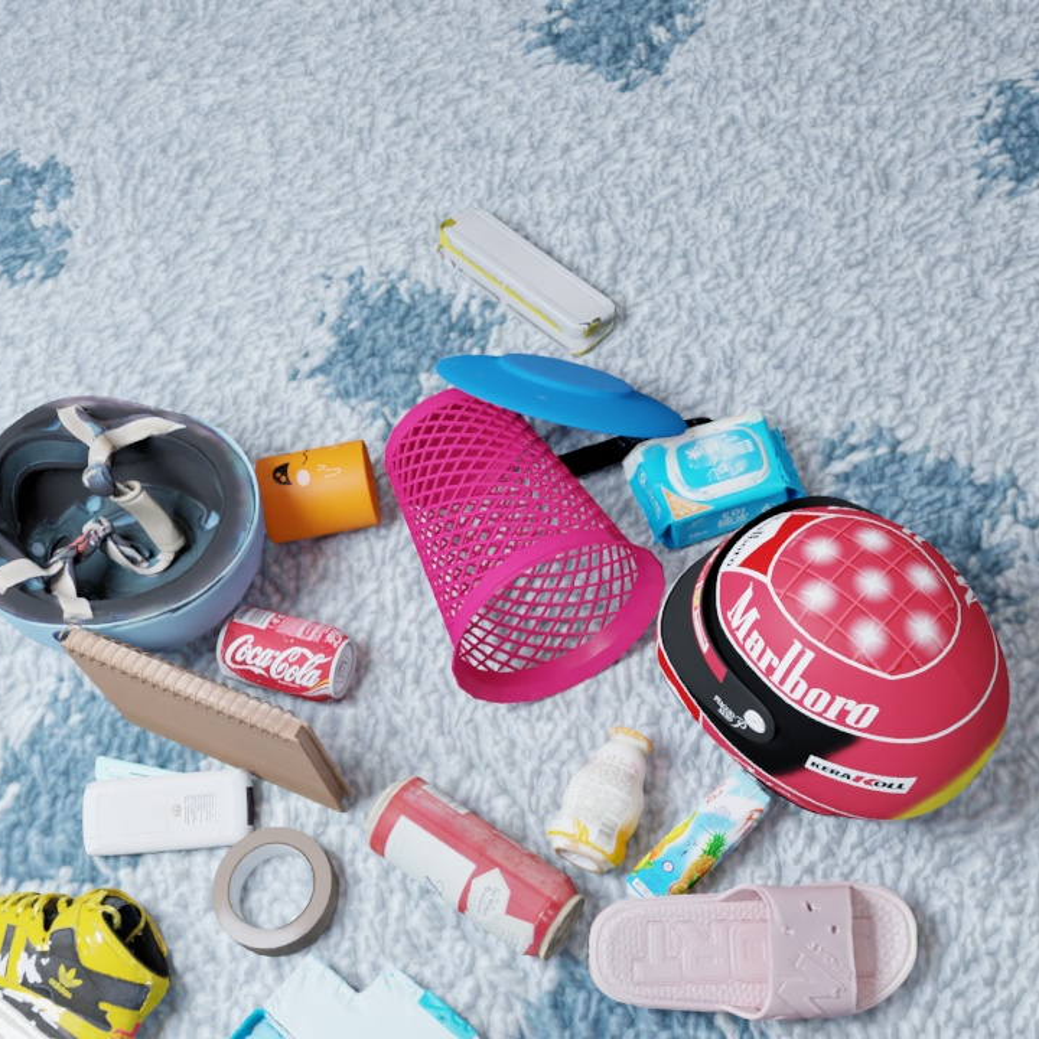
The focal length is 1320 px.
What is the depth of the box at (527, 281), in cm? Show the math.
Opposite edges: (446, 219), (605, 336)
True size parallel to the image plane: about 19.6 cm
Size in pixels = sqrt((605 - 446)^2 + (336 - 219)^2) = 197 px
Distance = focal length * true size / size in pixels = 1320 * 19.6 / 197 = 131.3 cm
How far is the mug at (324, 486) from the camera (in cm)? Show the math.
Opposite edges: (261, 502), (375, 481)
True size parallel to the image plane: about 10.5 cm
Size in pixels = sqrt((375 - 261)^2 + (502 - 481)^2) = 116 px
Distance = focal length * true size / size in pixels = 1320 * 10.5 / 116 = 119.5 cm
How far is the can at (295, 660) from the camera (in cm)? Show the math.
Opposite edges: (218, 636), (356, 673)
True size parallel to the image plane: about 11.9 cm
Size in pixels = sqrt((356 - 218)^2 + (673 - 636)^2) = 143 px
Distance = focal length * true size / size in pixels = 1320 * 11.9 / 143 = 109.8 cm
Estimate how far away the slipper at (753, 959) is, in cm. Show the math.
Opposite edges: (588, 959), (917, 946)
True size parallel to the image plane: about 23.2 cm
Size in pixels = sqrt((917 - 588)^2 + (959 - 946)^2) = 329 px
Distance = focal length * true size / size in pixels = 1320 * 23.2 / 329 = 93.1 cm
